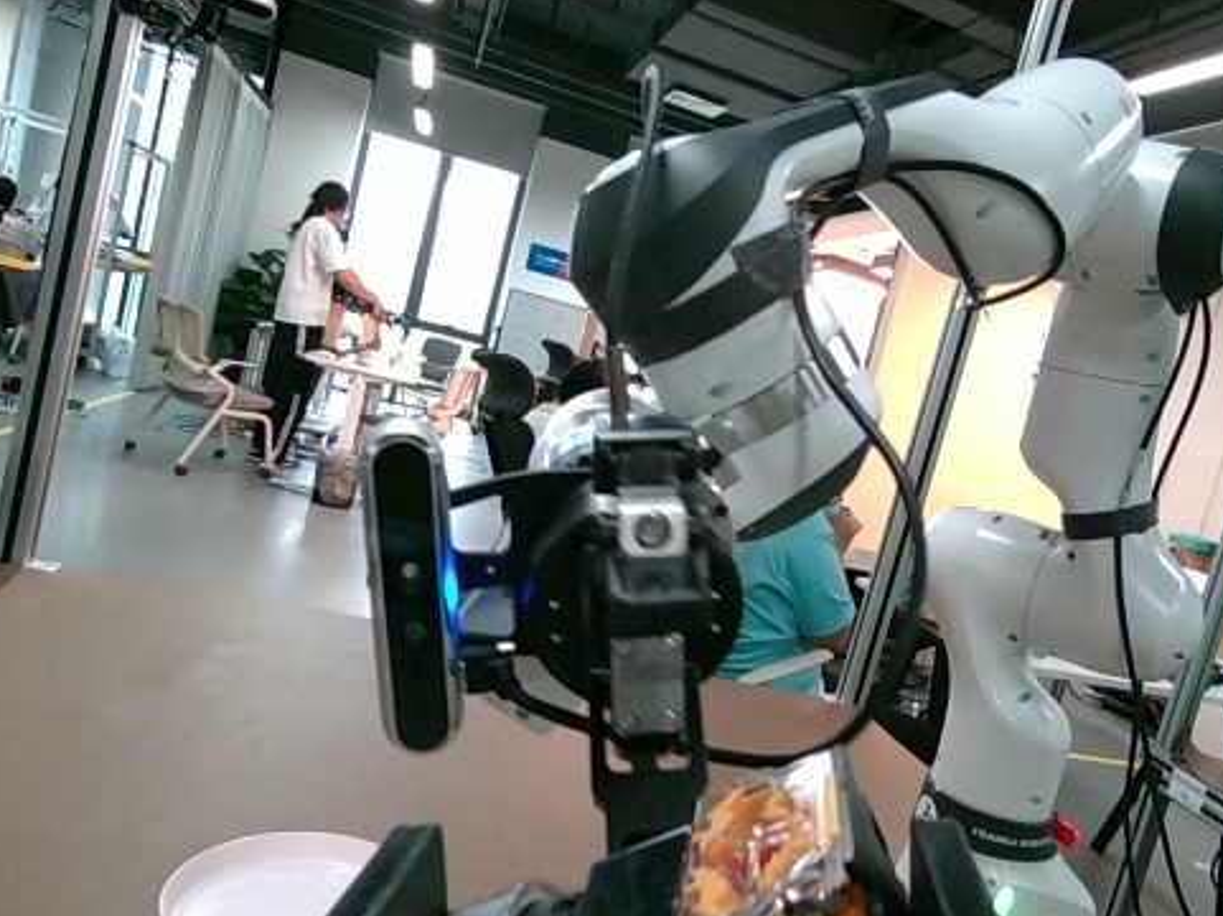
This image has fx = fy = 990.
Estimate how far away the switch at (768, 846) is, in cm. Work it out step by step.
Real size ≈ 2.4 cm
Edge pixels: (683, 878), (843, 819)
Apparent size = sqrt((843 - 683)^2 + (878 - 819)^2) = 171 px
Depth = focal length * real size / apparent size = 990 * 2.4 / 171 = 13.9 cm
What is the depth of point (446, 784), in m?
0.935
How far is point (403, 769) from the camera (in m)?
0.944
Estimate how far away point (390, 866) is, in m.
0.142
